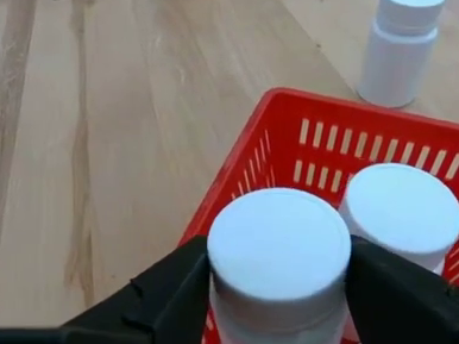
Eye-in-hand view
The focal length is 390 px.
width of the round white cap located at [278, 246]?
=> 33 mm.
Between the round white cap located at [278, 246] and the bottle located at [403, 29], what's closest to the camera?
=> The round white cap.
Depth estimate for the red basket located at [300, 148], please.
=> 201 mm.
